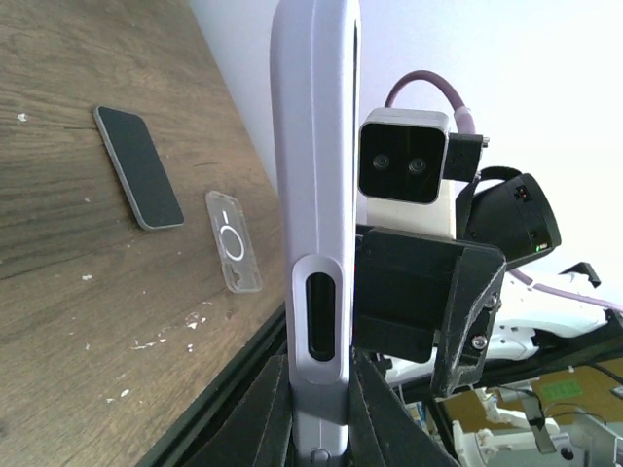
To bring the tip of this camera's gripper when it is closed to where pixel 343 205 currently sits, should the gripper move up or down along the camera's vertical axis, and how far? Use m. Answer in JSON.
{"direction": "up", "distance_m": 0.040}

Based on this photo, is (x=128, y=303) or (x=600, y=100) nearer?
(x=128, y=303)

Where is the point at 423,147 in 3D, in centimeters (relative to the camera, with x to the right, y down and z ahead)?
(5.1, -4.2, 18.1)

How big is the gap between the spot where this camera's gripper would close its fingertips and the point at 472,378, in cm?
11.8

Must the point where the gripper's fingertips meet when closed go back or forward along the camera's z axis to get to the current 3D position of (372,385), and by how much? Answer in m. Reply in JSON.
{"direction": "back", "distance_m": 0.024}

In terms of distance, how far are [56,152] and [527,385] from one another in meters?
0.872

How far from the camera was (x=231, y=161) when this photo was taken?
25.77 inches

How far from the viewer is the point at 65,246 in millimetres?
323

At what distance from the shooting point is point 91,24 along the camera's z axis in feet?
1.499

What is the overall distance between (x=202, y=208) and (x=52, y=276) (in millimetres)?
241

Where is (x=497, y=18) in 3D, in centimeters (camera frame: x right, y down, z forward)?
(31.6, -37.7, 65.2)

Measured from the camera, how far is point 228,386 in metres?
0.442

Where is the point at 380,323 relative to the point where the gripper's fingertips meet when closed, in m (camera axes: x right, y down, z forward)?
(0.035, 0.013, 0.114)

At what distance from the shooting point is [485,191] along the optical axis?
0.898ft

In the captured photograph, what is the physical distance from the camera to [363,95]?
0.740m

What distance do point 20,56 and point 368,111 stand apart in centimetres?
54.9

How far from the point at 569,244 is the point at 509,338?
341mm

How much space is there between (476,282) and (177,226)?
38.4 centimetres

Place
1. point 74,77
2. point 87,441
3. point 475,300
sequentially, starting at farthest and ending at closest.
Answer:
1. point 74,77
2. point 87,441
3. point 475,300

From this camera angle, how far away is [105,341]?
32.4 centimetres

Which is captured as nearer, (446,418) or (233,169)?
(233,169)

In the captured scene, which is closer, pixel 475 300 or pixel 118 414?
pixel 475 300

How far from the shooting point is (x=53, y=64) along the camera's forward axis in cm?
38.3

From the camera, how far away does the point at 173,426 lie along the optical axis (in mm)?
354

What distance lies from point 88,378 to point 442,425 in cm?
126.4

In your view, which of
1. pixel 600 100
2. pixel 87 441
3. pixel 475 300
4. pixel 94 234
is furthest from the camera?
pixel 600 100

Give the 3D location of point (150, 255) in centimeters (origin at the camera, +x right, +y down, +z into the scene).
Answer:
(-17.7, 2.0, 40.7)
